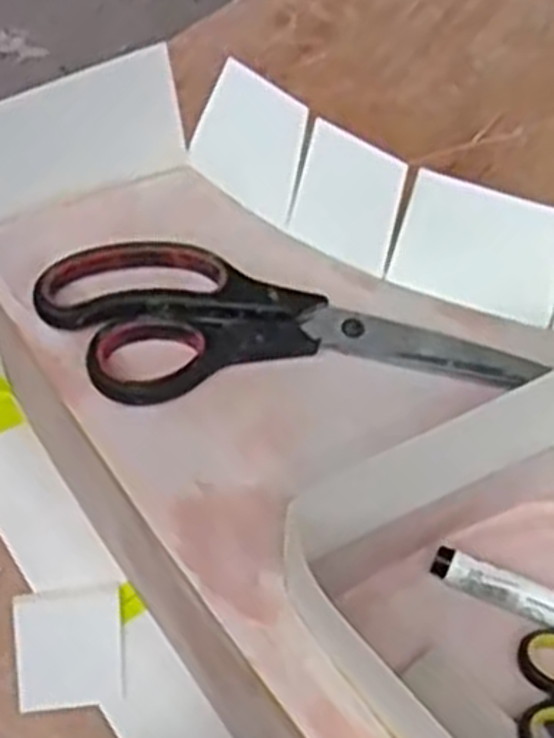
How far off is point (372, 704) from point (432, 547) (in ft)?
0.419

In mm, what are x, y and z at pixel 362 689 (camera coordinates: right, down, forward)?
(30, 113, 371)

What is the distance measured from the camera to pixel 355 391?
43.5 centimetres

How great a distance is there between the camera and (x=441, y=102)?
74.1cm

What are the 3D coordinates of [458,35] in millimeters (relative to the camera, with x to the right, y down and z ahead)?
(126, -230, 777)

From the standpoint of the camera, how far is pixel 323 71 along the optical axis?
75.1 centimetres

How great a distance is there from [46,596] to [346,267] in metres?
0.213

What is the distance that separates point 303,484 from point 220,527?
3.6 cm

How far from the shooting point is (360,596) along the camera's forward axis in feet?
1.562

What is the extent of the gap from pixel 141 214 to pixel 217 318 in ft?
0.212

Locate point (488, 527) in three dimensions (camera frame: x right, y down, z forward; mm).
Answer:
(97, 74, 495)

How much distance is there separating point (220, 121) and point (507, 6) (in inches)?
15.45

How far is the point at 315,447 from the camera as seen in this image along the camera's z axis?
419 mm

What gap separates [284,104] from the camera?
18.49 inches

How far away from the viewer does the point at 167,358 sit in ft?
1.457

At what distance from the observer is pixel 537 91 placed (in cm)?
75.0

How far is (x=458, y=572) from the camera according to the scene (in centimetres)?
47.4
